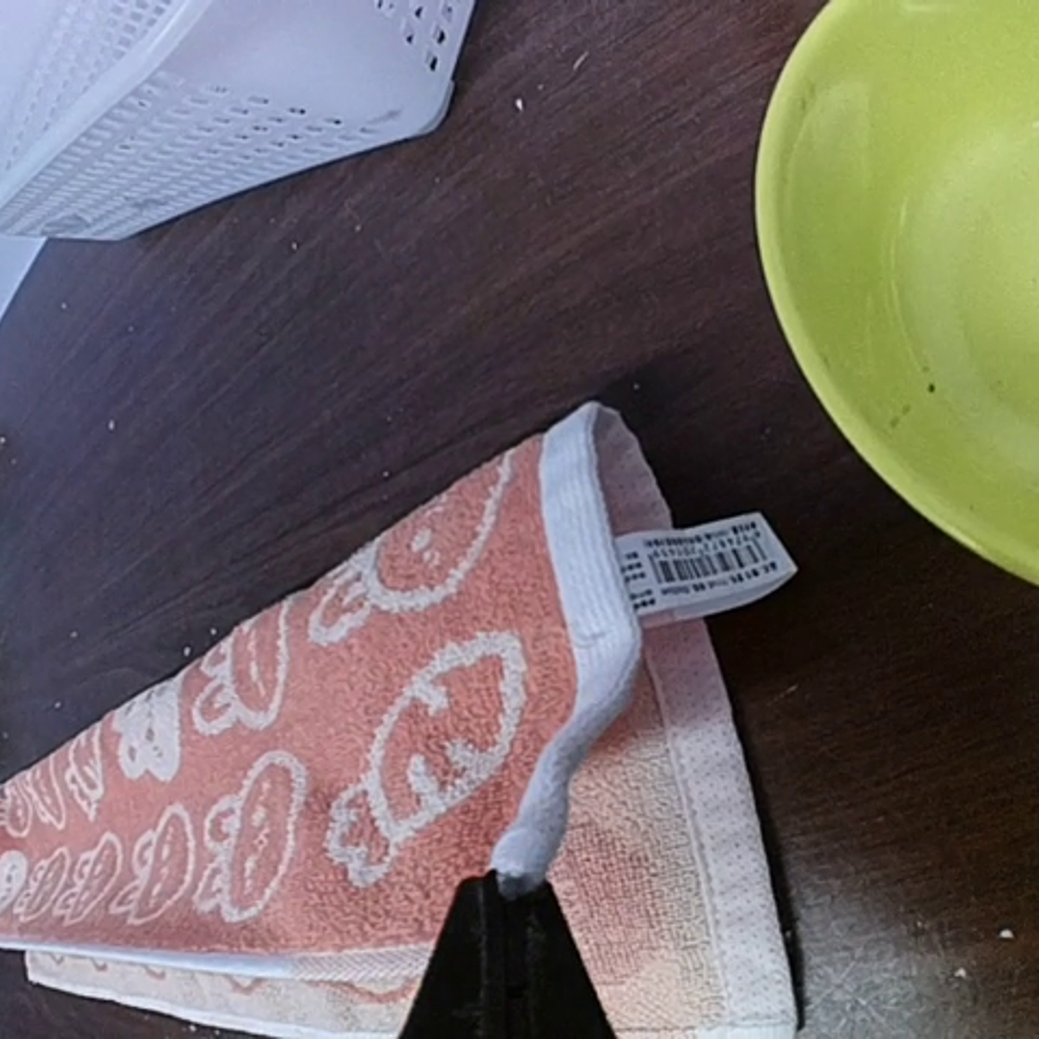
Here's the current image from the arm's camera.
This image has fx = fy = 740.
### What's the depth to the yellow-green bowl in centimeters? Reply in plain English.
Around 10.8 cm.

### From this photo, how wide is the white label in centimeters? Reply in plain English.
roughly 1.7 cm

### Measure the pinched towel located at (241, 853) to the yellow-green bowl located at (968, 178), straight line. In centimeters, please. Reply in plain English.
Approximately 24.4 cm.

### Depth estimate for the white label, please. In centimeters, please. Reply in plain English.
About 13.2 cm.

